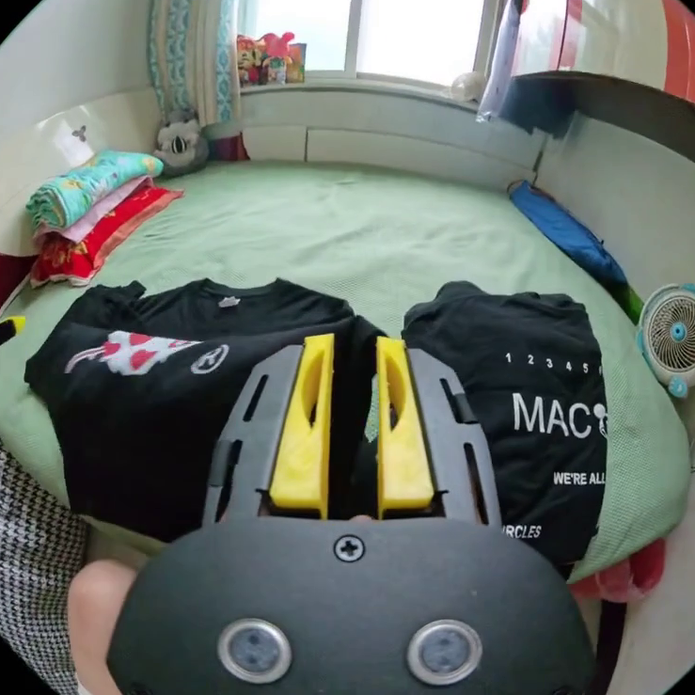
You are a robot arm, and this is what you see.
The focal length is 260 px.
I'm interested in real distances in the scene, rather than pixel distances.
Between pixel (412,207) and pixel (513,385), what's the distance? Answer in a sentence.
The actual distance between pixel (412,207) and pixel (513,385) is close to 0.77 m.

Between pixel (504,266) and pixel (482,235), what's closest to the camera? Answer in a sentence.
Checking pixel (504,266) against pixel (482,235), the one with less depth is pixel (504,266).

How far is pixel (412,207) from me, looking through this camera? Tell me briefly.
The camera sees pixel (412,207) at a depth of 0.80 m.

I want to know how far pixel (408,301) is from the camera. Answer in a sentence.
From where the picture was taken, pixel (408,301) is about 0.48 m away.

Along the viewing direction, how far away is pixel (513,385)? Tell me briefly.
The range from the camera to pixel (513,385) is 0.23 m.

